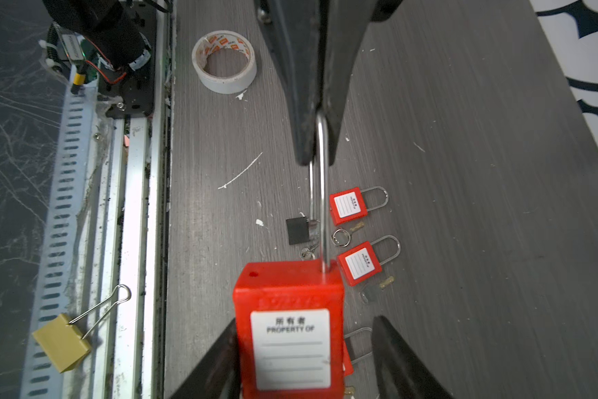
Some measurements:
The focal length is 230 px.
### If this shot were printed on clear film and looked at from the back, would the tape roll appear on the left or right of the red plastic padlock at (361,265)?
right

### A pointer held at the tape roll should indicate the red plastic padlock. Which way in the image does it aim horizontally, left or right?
right

